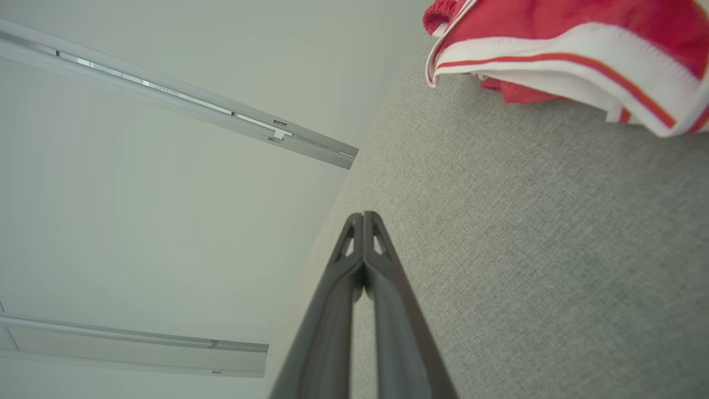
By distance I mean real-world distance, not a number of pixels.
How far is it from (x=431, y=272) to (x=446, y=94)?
0.163m

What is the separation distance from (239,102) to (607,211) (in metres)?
0.659

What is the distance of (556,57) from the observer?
0.393 feet

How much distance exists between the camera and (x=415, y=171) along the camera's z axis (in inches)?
10.47

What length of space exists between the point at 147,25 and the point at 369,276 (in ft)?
2.254

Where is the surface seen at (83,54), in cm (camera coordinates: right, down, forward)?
(-51.8, -27.6, 49.4)

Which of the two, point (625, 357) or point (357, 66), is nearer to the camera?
point (625, 357)

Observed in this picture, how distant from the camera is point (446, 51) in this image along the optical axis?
0.182 m

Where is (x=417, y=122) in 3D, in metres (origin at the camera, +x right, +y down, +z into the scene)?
(0.067, -0.081, 0.291)

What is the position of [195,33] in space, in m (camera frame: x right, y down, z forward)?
(-0.318, -0.332, 0.536)

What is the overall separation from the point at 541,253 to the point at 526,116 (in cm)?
8.6

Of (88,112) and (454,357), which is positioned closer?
(454,357)

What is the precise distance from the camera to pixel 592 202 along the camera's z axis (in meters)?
0.126

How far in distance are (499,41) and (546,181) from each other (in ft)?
0.268

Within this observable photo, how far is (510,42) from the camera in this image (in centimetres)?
14.4

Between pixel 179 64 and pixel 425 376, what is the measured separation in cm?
69.9

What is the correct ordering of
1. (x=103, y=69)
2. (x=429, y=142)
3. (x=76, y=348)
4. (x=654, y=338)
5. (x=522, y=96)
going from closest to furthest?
1. (x=654, y=338)
2. (x=522, y=96)
3. (x=429, y=142)
4. (x=103, y=69)
5. (x=76, y=348)

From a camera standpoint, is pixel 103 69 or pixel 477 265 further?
pixel 103 69

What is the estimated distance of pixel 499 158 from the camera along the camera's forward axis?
180mm

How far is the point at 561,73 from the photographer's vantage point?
0.405 feet

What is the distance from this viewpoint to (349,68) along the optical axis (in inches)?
25.89

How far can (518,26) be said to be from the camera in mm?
141

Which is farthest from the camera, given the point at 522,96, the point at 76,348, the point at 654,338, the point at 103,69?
the point at 76,348
